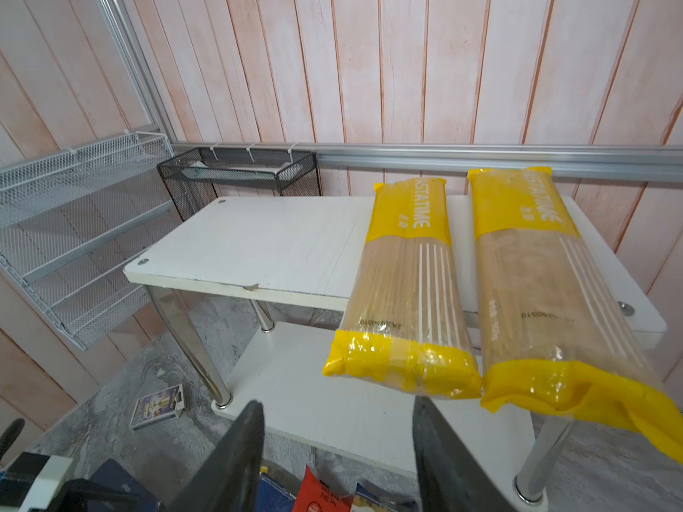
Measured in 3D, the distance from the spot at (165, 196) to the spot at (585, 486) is 99 centimeters.
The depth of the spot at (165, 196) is 75 centimeters.
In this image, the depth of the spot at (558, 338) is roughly 16 centimeters.
